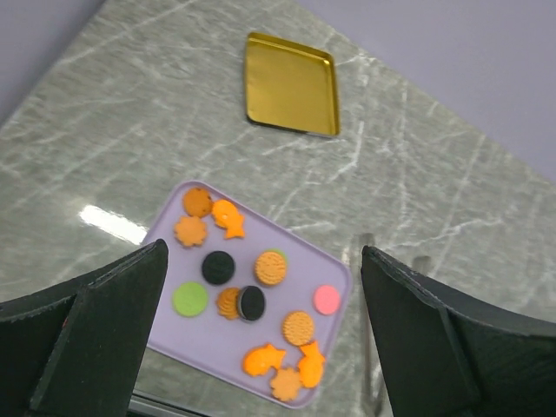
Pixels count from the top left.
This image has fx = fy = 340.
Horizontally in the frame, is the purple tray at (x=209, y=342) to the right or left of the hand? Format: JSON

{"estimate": "left"}

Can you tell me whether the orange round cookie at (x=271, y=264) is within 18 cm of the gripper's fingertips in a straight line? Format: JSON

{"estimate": false}

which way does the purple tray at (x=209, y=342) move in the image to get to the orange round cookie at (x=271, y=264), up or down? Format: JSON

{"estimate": "up"}

